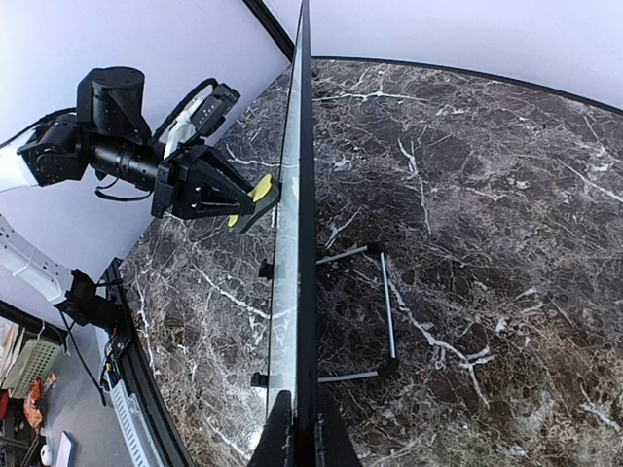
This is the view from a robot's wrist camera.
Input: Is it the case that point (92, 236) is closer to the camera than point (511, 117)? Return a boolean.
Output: false
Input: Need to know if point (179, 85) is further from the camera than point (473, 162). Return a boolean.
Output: true
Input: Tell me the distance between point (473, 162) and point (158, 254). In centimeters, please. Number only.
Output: 60
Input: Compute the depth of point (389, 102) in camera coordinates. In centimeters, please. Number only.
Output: 51
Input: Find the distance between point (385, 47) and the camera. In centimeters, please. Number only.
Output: 58
